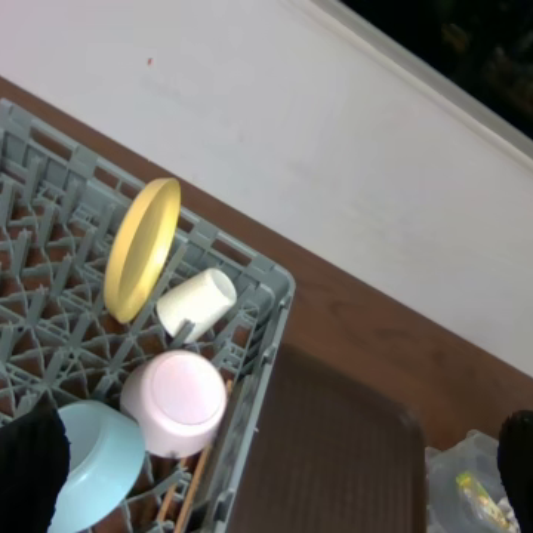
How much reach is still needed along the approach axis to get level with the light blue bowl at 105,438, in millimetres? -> 245 mm.
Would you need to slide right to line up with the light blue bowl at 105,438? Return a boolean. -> False
